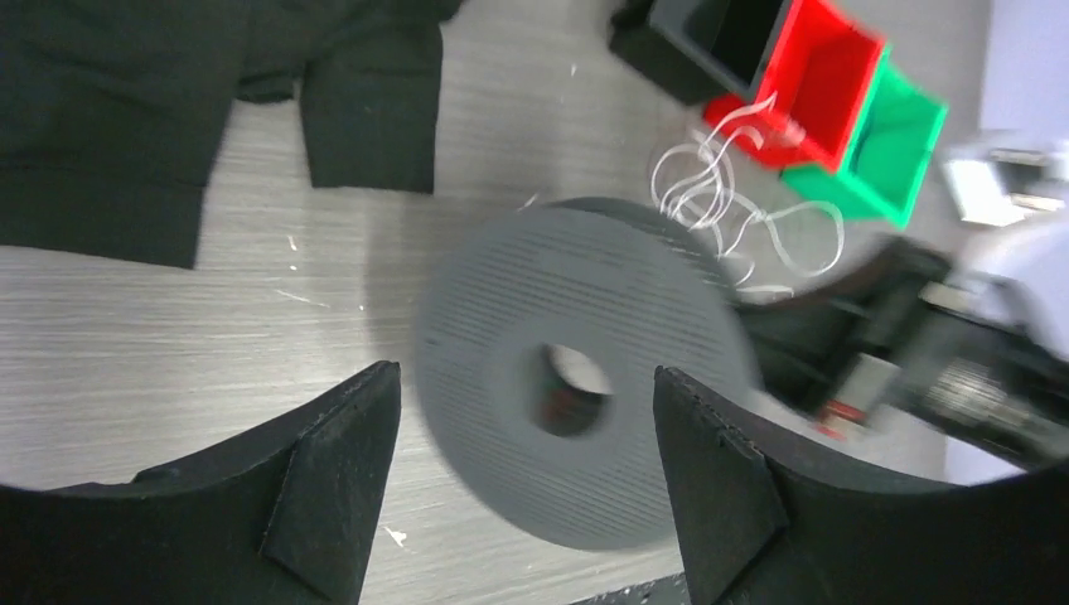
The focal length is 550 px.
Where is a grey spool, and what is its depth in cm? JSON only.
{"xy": [584, 276], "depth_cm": 25.6}
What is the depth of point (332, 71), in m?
0.373
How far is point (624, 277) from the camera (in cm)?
25.0
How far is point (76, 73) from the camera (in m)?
0.307
